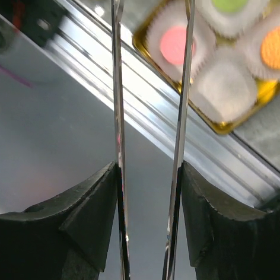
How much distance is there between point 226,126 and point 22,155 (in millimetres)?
387

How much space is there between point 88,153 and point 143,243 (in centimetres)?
20.5

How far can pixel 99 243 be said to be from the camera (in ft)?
0.341

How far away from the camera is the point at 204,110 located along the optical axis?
1.049 ft

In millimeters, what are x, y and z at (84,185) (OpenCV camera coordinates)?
(-24, 20, 105)

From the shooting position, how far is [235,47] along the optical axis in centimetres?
28.2

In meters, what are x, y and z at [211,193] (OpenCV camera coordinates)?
(0.028, 0.021, 0.090)

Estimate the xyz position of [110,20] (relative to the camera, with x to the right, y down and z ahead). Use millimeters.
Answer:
(-42, -170, 333)

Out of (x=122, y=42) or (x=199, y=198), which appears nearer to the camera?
(x=199, y=198)

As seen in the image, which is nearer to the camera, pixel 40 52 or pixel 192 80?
pixel 192 80

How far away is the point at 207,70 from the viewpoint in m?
0.303

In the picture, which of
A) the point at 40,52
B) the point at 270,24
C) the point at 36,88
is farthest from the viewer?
the point at 36,88

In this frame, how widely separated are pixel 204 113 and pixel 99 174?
233mm

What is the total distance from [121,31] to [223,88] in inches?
6.46

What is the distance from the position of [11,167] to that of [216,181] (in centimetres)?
40.7

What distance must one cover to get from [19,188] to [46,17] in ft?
1.134

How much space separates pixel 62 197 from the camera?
91 millimetres

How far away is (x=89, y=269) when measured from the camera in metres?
0.090

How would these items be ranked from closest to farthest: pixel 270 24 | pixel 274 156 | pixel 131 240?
pixel 270 24 → pixel 274 156 → pixel 131 240

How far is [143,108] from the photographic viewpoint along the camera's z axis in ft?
1.191

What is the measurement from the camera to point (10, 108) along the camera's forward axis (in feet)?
1.453

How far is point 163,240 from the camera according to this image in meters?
0.438

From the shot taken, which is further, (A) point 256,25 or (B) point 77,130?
(B) point 77,130
